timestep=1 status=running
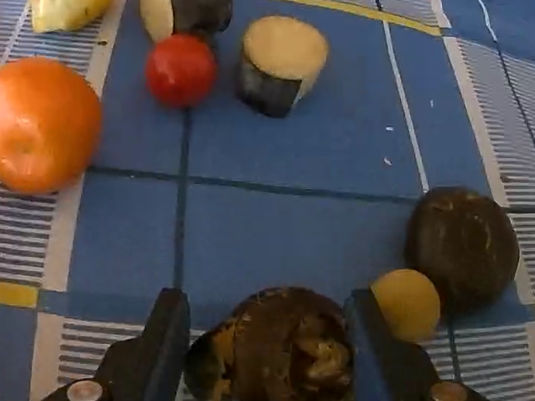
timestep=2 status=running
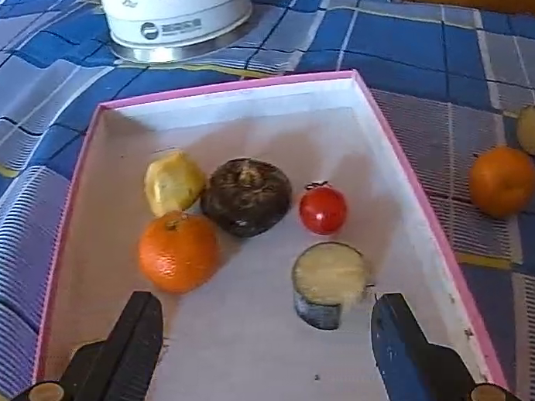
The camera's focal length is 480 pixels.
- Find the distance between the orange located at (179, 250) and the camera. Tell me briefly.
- Around 21.9 cm.
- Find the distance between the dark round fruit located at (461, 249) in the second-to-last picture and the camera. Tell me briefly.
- Looks like 14.8 cm.
